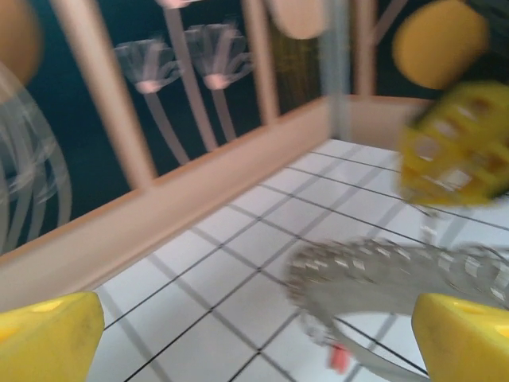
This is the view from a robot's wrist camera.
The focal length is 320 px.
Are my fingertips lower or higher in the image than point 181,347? Higher.
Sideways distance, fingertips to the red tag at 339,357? Right by 9.9 cm.
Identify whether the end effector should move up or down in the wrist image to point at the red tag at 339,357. Down.
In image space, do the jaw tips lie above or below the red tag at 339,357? Above.
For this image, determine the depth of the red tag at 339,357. 36.4 cm.
